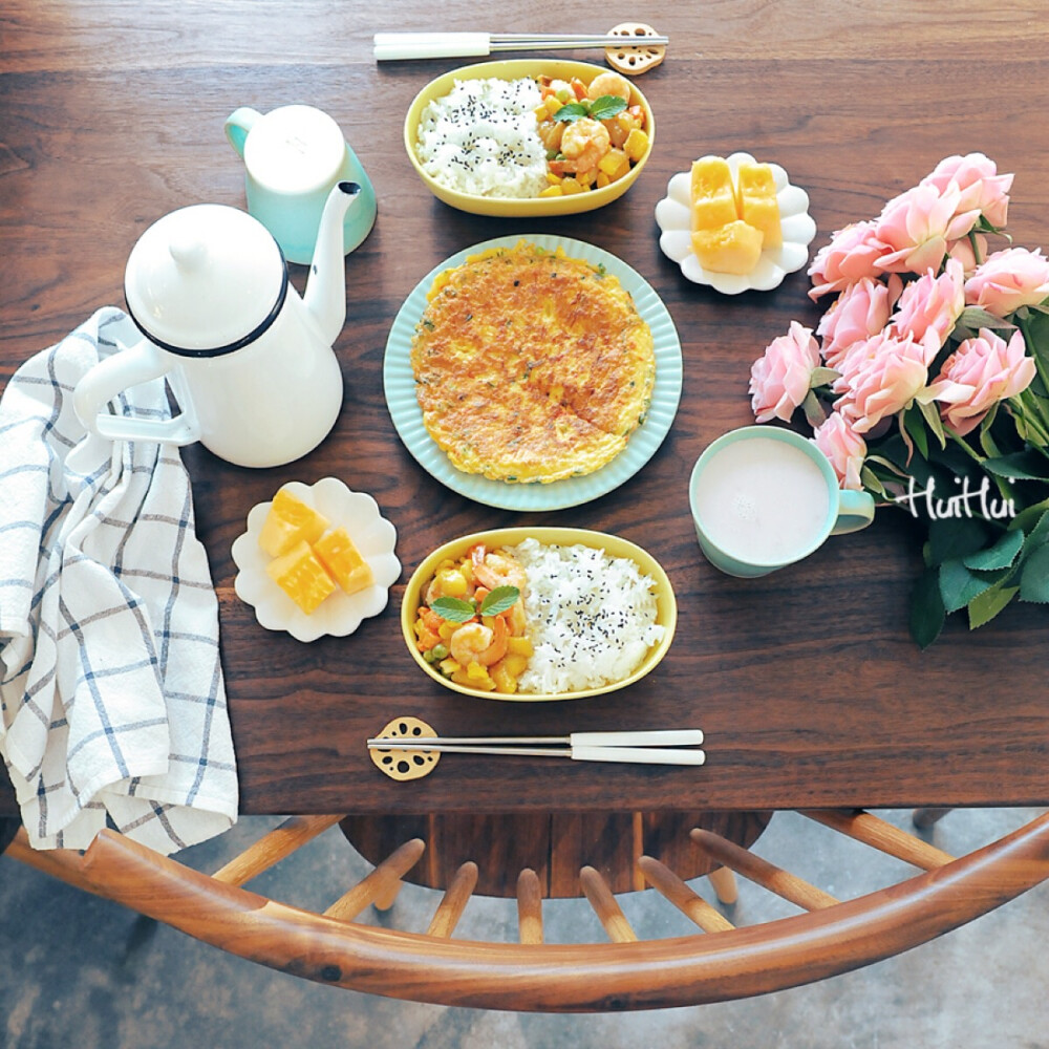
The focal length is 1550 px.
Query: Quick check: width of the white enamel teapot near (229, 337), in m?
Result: About 0.190 metres.
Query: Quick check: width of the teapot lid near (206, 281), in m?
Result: About 0.094 metres.
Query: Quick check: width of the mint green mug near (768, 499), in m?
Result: About 0.119 metres.
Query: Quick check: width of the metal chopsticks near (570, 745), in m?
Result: About 0.016 metres.
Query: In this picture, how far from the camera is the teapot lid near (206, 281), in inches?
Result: It's roughly 35.2 inches from the lens.
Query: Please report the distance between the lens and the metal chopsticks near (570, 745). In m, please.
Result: Its depth is about 0.993 metres.
